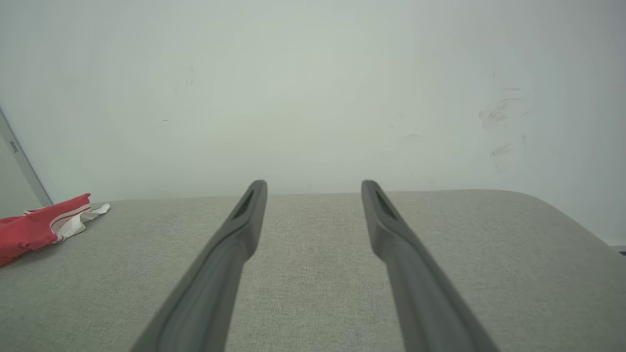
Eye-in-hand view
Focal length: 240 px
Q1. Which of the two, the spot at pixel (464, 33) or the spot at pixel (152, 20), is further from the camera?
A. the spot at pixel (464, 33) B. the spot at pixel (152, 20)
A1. B.

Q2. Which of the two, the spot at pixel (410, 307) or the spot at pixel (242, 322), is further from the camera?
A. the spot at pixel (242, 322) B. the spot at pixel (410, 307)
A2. A.

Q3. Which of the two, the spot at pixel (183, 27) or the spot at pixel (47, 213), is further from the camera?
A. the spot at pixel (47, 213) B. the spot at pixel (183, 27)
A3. B.

